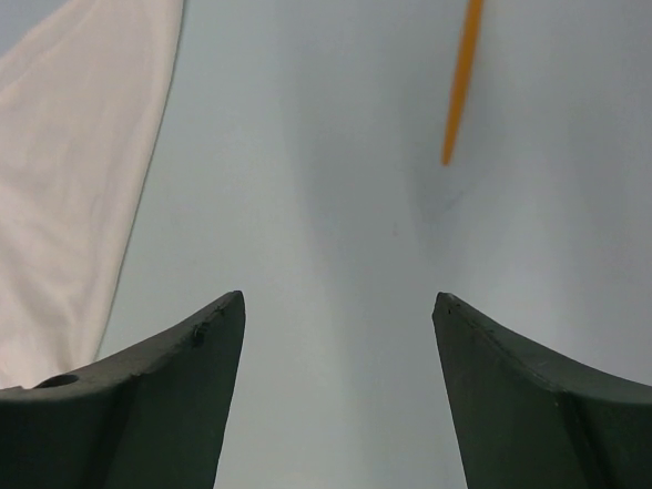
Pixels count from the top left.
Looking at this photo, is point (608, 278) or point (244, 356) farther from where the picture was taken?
Point (244, 356)
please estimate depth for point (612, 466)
2.2 inches
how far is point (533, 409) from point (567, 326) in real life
8.2 inches
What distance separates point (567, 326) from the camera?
9.8 inches
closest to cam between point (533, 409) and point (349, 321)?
Point (533, 409)
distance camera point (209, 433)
4.3 inches
